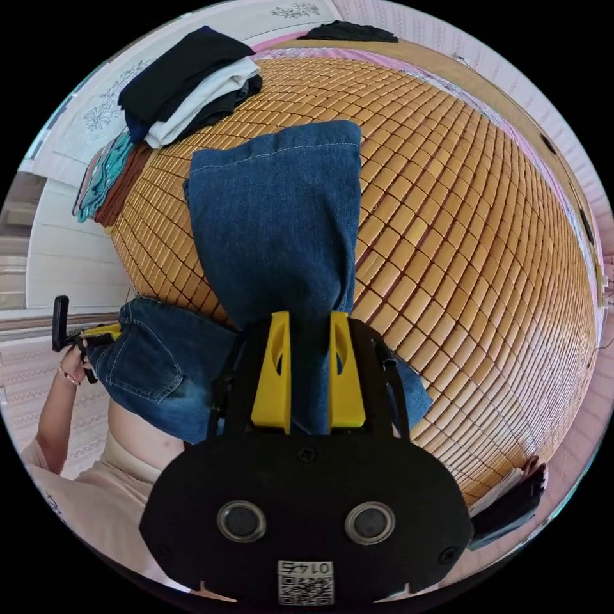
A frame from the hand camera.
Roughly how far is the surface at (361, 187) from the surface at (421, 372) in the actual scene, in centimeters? About 20.6 centimeters, straight-line.
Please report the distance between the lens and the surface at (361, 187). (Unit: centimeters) The depth is 16.1 centimeters.
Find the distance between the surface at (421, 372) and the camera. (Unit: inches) 6.3 inches from the camera.
